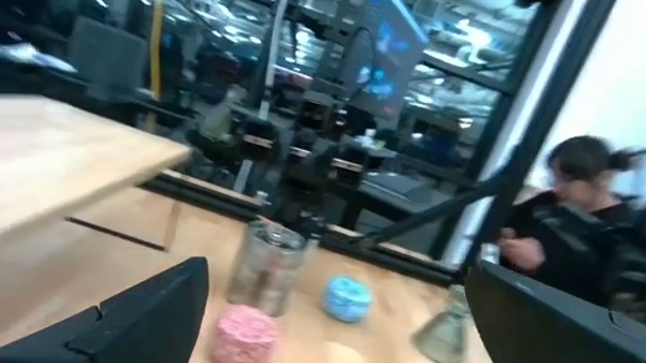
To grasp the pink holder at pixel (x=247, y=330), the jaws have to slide left.
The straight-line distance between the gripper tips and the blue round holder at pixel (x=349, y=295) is 42 centimetres.
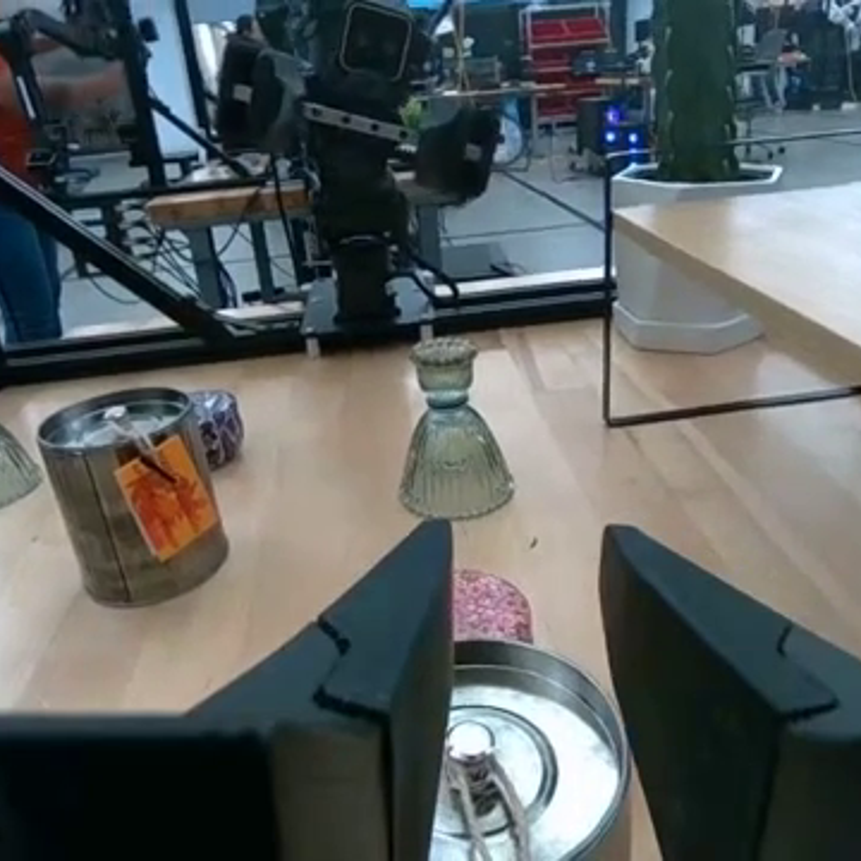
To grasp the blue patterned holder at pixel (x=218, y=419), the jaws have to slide left.
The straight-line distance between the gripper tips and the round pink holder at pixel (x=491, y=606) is 20 centimetres.
